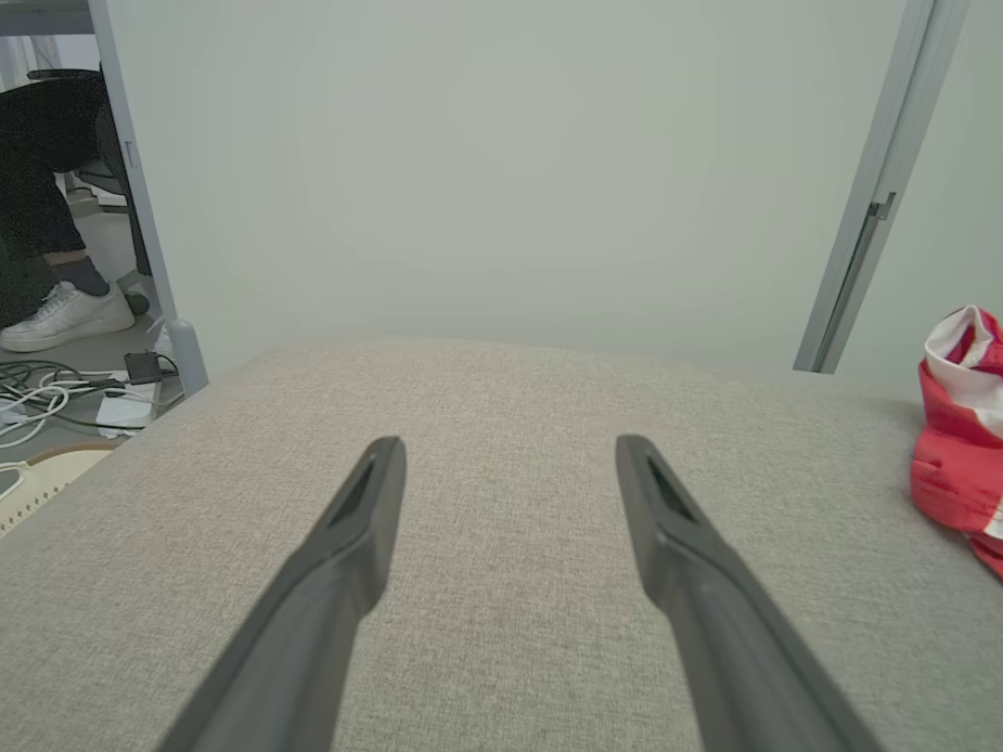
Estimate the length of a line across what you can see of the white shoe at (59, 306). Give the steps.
True size ~ 13.9 cm
Edges: (55, 288), (69, 341)
Apparent size = sqrt((69 - 55)**2 + (341 - 288)**2) = 55 px
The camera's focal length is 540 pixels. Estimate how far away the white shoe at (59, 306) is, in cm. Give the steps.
Distance from the camera = focal length * true size / apparent size = 540 * 13.9 / 55 = 136.5 cm
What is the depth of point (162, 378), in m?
1.115
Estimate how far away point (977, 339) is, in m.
0.370
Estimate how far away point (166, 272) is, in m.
0.820
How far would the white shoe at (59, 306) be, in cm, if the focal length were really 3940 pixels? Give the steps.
Distance from the camera = focal length * true size / apparent size = 3940 * 13.9 / 55 = 995.7 cm
